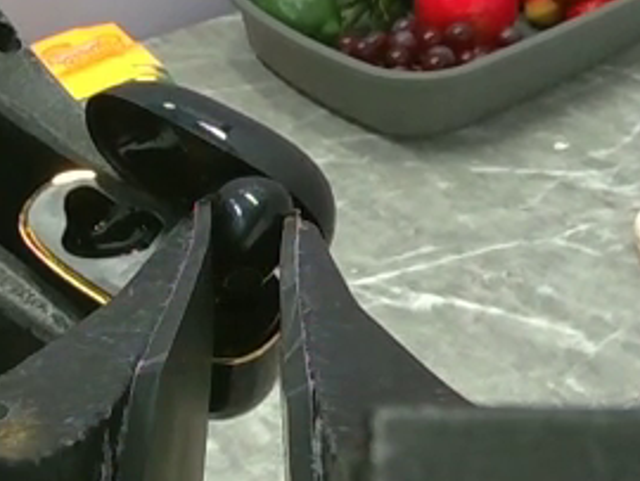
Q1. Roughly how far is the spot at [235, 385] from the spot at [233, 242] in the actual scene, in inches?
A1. I'd say 1.1 in.

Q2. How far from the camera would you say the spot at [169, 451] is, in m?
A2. The depth is 0.094 m.

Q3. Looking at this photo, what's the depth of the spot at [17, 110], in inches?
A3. 7.3 in.

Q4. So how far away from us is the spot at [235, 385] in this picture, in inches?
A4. I'd say 6.3 in.

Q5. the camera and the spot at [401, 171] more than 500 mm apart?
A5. yes

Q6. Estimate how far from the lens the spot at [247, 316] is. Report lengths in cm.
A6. 15.2 cm, roughly.

